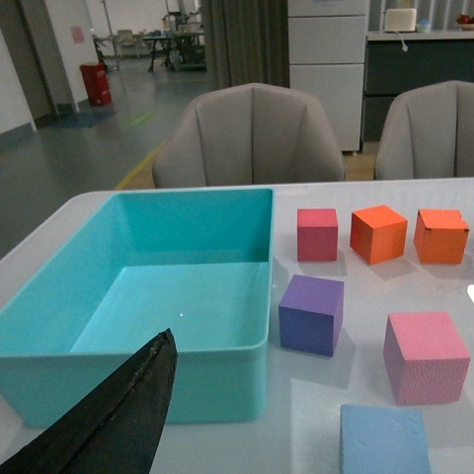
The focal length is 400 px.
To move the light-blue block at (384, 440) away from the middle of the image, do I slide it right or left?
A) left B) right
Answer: B) right
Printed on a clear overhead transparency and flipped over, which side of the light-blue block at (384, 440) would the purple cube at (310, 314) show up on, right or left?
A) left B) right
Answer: B) right
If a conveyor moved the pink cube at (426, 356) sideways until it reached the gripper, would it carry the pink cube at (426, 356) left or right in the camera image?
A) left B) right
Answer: A) left
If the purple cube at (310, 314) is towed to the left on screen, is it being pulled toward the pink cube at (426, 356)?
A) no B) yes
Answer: A) no
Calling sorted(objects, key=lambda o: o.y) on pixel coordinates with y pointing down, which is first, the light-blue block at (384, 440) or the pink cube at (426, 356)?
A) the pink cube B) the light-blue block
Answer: A) the pink cube
